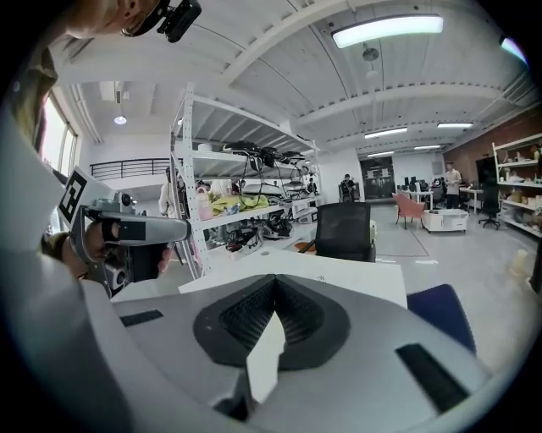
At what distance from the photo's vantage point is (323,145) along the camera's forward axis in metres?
4.15

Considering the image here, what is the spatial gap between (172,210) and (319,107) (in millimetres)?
3421

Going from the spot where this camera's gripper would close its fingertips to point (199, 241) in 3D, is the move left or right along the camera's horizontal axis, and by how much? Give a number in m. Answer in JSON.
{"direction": "left", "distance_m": 0.422}

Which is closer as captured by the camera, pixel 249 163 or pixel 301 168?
pixel 249 163

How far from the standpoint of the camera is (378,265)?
17.64 inches

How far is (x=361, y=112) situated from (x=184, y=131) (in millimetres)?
3650

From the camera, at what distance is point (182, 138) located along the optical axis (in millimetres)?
1011

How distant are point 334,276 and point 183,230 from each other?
541mm

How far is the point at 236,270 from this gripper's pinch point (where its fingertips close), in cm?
62.0

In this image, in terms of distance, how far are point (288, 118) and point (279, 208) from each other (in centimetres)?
218.2

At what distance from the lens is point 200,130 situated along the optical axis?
101.3 cm

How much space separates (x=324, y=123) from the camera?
2913 millimetres

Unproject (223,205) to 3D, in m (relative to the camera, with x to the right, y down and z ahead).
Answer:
(-0.421, -0.061, 0.998)

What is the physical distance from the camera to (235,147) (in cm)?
101.1

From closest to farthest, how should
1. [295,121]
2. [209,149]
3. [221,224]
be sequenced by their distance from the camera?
1. [221,224]
2. [209,149]
3. [295,121]

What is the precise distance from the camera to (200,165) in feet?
2.71

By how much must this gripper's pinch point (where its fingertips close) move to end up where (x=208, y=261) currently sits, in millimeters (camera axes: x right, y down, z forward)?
(-388, 238, 583)

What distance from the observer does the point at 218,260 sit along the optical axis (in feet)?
3.18

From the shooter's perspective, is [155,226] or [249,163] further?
[249,163]

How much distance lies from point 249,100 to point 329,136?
324.9cm

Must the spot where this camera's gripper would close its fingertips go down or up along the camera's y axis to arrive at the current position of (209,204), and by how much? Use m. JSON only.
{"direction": "up", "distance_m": 0.110}

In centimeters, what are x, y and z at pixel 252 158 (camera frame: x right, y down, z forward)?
(-17.2, -43.0, 94.8)

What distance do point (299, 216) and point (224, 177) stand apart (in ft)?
4.16

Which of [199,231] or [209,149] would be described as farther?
[209,149]

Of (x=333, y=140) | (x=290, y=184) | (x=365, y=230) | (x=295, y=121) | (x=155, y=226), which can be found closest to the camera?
(x=155, y=226)

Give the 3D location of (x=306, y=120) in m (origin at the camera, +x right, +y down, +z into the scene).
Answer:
(0.733, -2.120, 2.496)

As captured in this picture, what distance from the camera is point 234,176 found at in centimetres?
149.6
